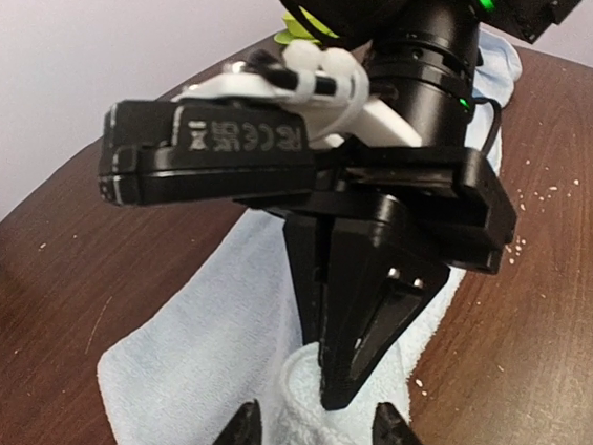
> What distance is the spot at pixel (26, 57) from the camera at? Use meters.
Roughly 0.378 m.
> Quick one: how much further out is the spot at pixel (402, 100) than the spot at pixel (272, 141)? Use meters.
Close to 0.047 m.
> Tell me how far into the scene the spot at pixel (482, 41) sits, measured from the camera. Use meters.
About 0.383 m.
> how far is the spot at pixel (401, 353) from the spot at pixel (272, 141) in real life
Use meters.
~0.152 m
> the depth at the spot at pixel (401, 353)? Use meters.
Maybe 0.185 m.
